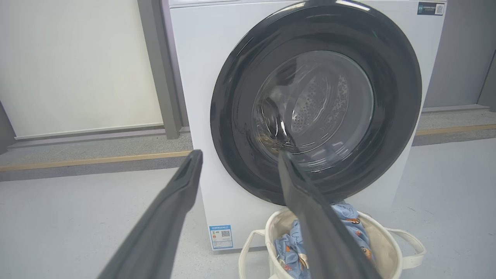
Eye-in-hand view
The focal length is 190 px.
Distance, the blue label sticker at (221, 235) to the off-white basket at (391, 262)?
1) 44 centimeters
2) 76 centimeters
1) 44 centimeters
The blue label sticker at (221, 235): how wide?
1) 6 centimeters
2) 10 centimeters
1) 6 centimeters
